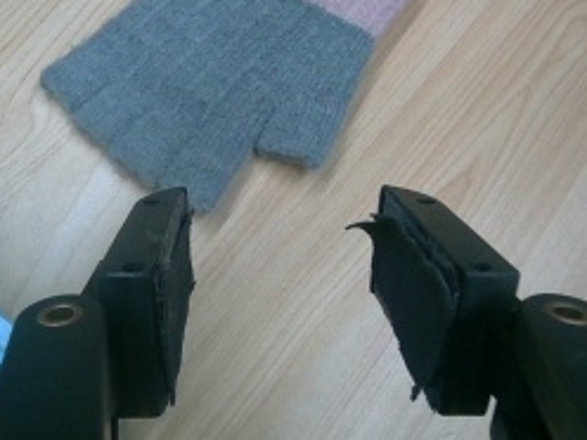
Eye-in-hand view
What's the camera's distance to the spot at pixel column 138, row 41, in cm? 21.3 centimetres
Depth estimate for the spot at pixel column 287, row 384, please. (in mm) 187 millimetres
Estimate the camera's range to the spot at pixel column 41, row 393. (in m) 0.057 metres
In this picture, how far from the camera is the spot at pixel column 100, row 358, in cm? 6.4 centimetres
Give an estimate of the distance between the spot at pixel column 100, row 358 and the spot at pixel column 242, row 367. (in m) 0.127 metres
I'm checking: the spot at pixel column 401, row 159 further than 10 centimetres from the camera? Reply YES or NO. YES
